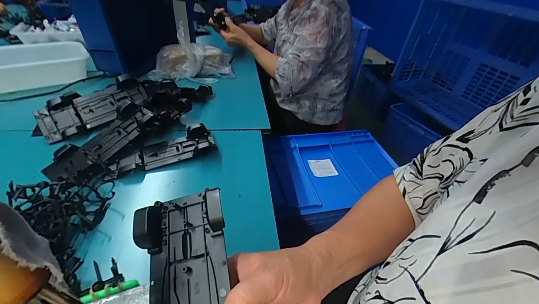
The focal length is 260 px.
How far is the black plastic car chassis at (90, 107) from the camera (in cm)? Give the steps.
Edge pixels: (31, 134), (144, 89)
Physical size: about 24.2 cm
Size in the image = sqrt((144 - 31)^2 + (134 - 89)^2) = 122 px
Depth = focal length * physical size / size in the image = 260 * 24.2 / 122 = 51.6 cm
